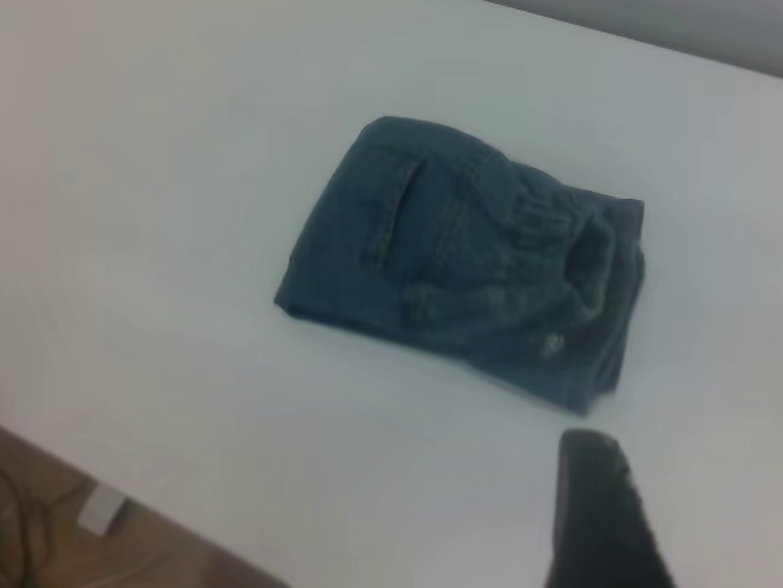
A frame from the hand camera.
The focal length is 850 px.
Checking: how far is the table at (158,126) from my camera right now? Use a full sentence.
As far as I can tell, the table is 825 mm from the camera.

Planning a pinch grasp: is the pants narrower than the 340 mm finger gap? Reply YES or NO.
YES

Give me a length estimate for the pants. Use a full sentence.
In the real world, the longest dimension of the pants is about 268 mm.

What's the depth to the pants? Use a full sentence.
The pants appear at a camera distance of 666 mm.

